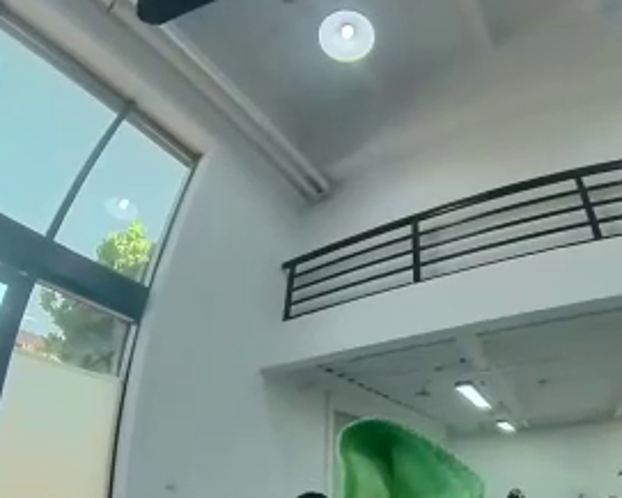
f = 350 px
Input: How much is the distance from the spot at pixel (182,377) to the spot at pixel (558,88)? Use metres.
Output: 4.541
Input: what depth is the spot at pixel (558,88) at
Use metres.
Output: 3.190
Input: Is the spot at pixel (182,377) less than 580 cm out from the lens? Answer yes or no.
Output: yes
